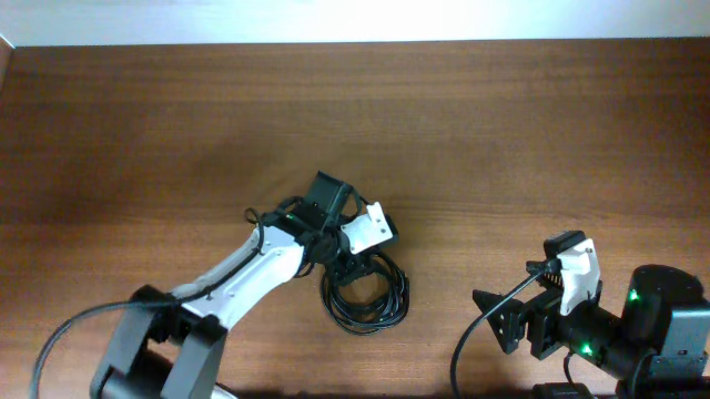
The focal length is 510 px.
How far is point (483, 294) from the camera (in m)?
0.596
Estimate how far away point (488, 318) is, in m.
0.597
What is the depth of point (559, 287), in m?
0.640
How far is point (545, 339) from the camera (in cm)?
54.5
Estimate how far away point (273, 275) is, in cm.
56.1
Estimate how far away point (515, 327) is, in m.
0.540
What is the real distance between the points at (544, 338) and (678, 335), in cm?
13.5
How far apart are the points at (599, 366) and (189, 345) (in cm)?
40.8
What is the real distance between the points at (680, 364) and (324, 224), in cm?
41.7
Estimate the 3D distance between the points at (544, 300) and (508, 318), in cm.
4.3
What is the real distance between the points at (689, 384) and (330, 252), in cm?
44.5
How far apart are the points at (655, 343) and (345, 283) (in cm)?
44.1
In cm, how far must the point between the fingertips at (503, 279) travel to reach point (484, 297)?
5.8
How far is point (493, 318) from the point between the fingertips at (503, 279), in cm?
6.5
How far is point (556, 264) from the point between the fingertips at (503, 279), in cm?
6.7
